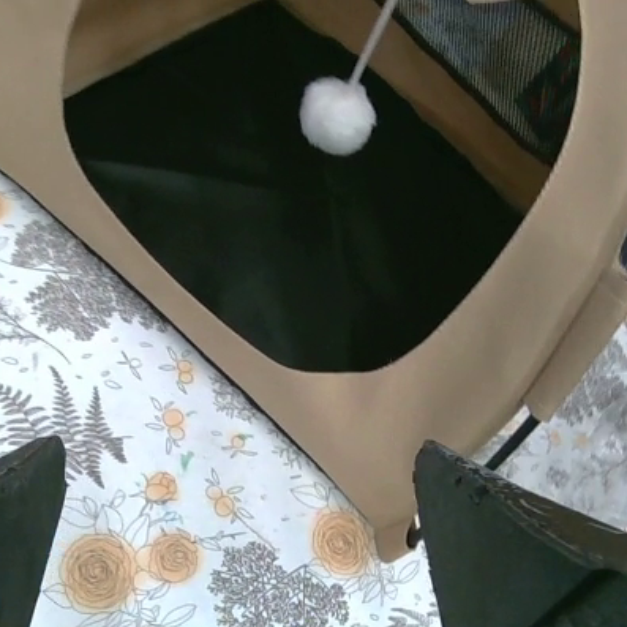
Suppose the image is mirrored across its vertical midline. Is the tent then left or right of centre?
left
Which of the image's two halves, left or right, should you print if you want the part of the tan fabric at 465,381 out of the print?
left
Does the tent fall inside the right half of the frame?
yes
